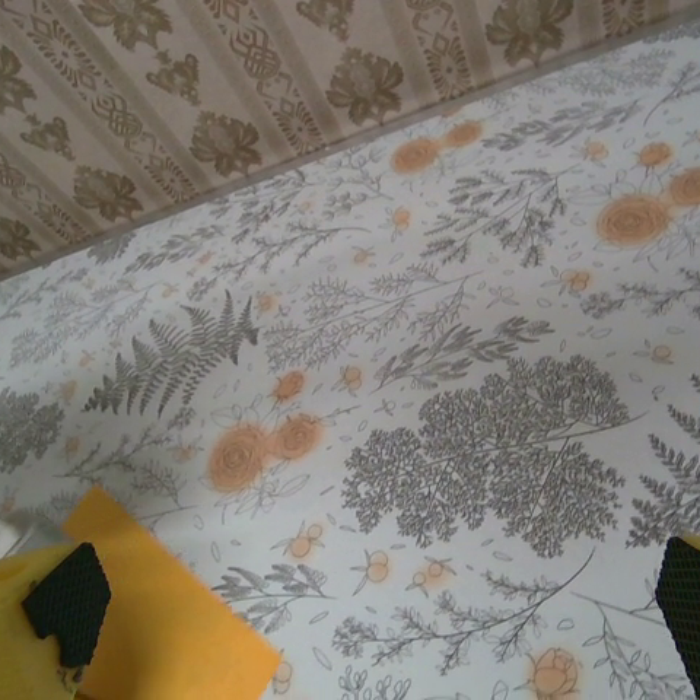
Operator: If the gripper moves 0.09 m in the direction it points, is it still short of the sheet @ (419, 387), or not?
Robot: Yes
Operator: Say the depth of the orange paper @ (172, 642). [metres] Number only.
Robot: 0.308
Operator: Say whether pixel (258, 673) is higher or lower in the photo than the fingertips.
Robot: Lower
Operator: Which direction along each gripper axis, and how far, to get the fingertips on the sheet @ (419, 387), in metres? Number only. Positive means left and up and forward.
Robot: [-0.026, -0.090, 0.225]
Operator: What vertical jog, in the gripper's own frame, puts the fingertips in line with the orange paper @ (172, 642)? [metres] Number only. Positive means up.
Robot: -0.203
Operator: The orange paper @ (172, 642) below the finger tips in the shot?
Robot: Yes
